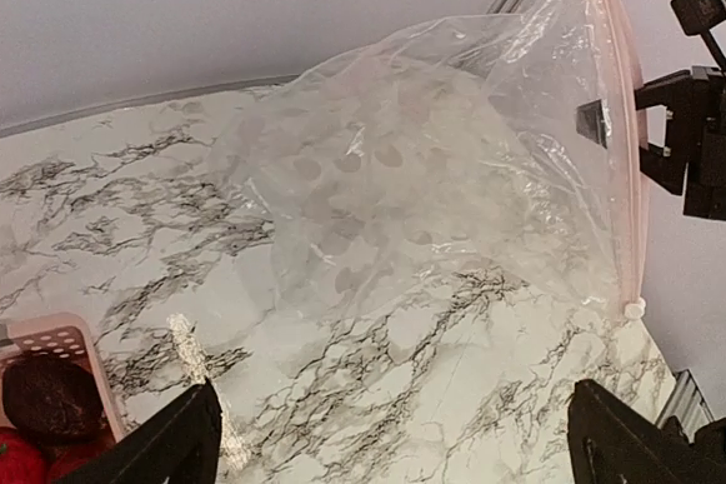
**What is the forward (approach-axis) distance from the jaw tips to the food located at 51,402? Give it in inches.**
2.3 in in the pointing direction.

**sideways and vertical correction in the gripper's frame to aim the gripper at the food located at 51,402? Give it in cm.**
Move 23.3 cm left and 12.7 cm down.

